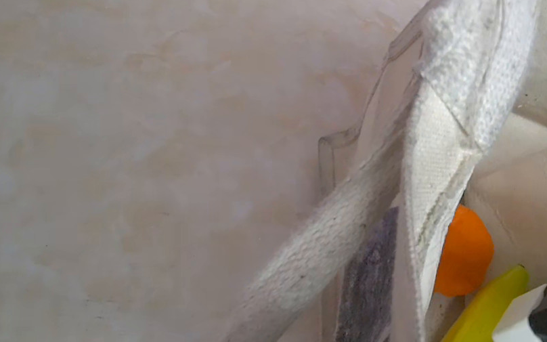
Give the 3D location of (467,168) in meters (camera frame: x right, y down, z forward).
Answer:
(0.046, -0.001, 0.102)

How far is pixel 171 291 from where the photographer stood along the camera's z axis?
0.35 meters

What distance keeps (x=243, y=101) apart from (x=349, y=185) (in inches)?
13.32

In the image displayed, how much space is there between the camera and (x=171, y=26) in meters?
0.47

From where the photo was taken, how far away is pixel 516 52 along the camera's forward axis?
0.10m

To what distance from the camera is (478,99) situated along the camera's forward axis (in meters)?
0.10

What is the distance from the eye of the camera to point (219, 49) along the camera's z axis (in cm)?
45.9

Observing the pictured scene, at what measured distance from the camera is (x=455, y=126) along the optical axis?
3.94 inches

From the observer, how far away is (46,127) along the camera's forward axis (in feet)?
1.34

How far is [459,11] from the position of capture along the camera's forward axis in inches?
3.93

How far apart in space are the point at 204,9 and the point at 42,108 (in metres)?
0.16

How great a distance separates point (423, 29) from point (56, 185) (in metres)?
0.34

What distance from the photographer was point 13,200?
381 millimetres

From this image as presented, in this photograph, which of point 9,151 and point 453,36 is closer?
point 453,36

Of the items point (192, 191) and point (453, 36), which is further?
point (192, 191)

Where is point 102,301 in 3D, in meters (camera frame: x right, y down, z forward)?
(-0.104, 0.083, 0.347)

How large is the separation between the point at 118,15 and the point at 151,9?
0.084ft

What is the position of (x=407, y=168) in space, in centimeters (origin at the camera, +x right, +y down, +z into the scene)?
(2.8, -0.1, 9.5)

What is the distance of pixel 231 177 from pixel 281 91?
0.308 ft

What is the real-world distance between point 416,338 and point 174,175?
13.00 inches
